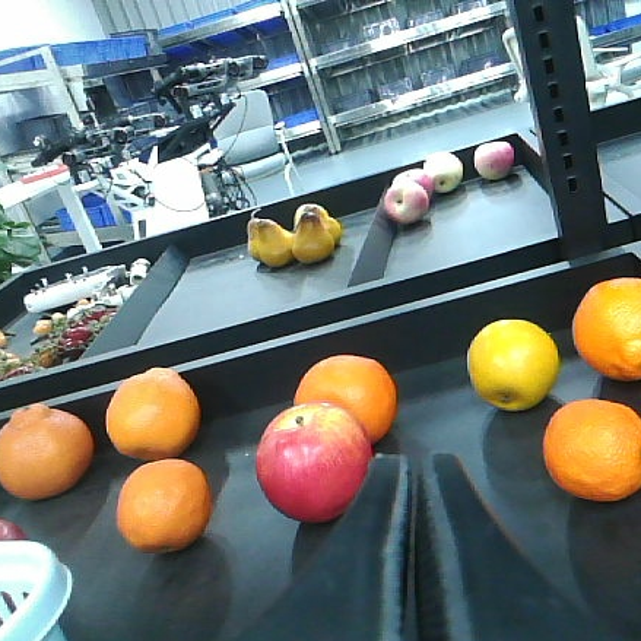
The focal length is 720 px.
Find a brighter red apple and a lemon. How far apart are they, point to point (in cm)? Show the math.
Brighter red apple: pixel (316, 451), depth ≈ 54.3 cm
Lemon: pixel (514, 361), depth ≈ 63.8 cm
Offset across the image ≈ 17.5 cm
Depth offset = 63.8 − 54.3 = 9.5 cm
Straight-line distance = √(offset across the image² + depth offset²) = √(17.5² + 9.5²) = 19.9 cm
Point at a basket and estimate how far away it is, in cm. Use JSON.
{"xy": [8, 590], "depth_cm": 40.8}
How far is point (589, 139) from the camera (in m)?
0.750
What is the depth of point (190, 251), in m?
1.520
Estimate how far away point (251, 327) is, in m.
0.924
